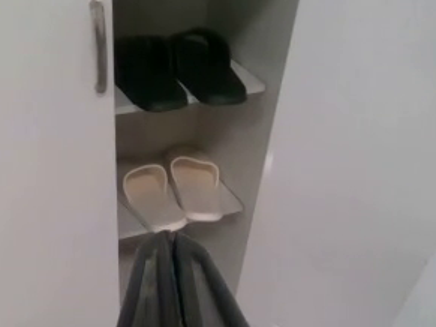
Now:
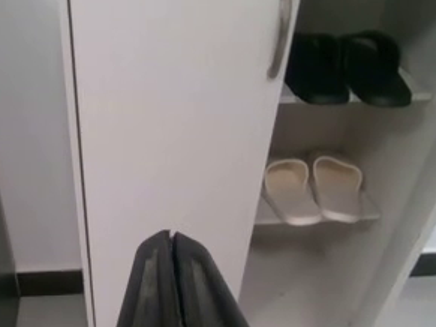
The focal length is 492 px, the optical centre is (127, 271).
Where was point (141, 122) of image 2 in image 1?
out of view
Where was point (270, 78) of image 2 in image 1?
[99, 93]
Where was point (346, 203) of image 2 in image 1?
[208, 201]
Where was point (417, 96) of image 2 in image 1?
[251, 90]
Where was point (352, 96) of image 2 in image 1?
[191, 98]
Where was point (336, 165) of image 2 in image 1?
[193, 163]
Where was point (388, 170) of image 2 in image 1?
[241, 163]
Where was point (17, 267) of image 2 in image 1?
out of view
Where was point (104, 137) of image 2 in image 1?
out of view
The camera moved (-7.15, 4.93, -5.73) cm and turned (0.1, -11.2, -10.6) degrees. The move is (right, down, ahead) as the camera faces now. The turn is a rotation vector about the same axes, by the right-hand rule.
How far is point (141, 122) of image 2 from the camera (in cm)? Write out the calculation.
Match in image 1: out of view, so can't triangulate
Depth by eye ≈ 68.9 cm
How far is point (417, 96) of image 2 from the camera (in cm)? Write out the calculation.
Match in image 1: (251, 90)
Lens distortion: too large to triangulate
Depth by eye ≈ 79.4 cm
